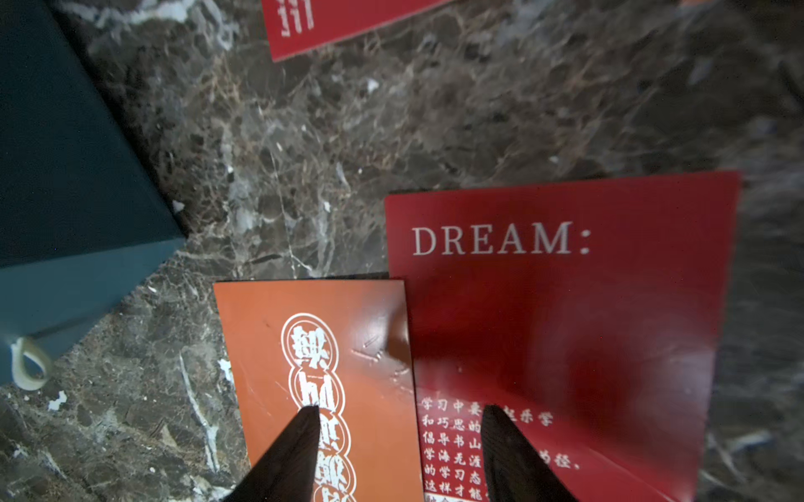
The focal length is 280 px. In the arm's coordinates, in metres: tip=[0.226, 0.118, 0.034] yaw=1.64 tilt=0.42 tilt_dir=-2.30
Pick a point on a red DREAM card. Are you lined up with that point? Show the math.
Red DREAM card: at (565, 283)
Spot straight below the gripper: (414, 380)
Error right in the image: about 0.050 m
Error up in the image: about 0.043 m
Image right, in the arm's axes = (cos(yaw), sin(yaw)) = (cos(1.64), sin(1.64)) = (-0.069, 0.998)
Image up, in the arm's axes = (-sin(yaw), cos(yaw)) = (-0.998, -0.069)
Move = error right * image right + error up * image up = 0.050 * (-0.069, 0.998) + 0.043 * (-0.998, -0.069) = (-0.046, 0.047) m
Target = tip + move = (0.226, 0.118) + (-0.046, 0.047) = (0.180, 0.165) m
Distance to move = sqrt((-0.046)^2 + 0.047^2) = 0.066 m
Lined up (within 0.02 m)? 0.066 >= 0.02, so no
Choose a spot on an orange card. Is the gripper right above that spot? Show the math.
Orange card: at (314, 335)
Spot straight below the gripper: (414, 380)
Error right in the image: about -0.047 m
Error up in the image: about 0.012 m
Image right, in the arm's axes = (cos(yaw), sin(yaw)) = (cos(1.64), sin(1.64)) = (-0.069, 0.998)
Image up, in the arm's axes = (-sin(yaw), cos(yaw)) = (-0.998, -0.069)
Move = error right * image right + error up * image up = -0.047 * (-0.069, 0.998) + 0.012 * (-0.998, -0.069) = (-0.009, -0.048) m
Target = tip + move = (0.226, 0.118) + (-0.009, -0.048) = (0.217, 0.070) m
Distance to move = sqrt((-0.009)^2 + (-0.048)^2) = 0.049 m
Lined up (within 0.02 m)? 0.049 >= 0.02, so no
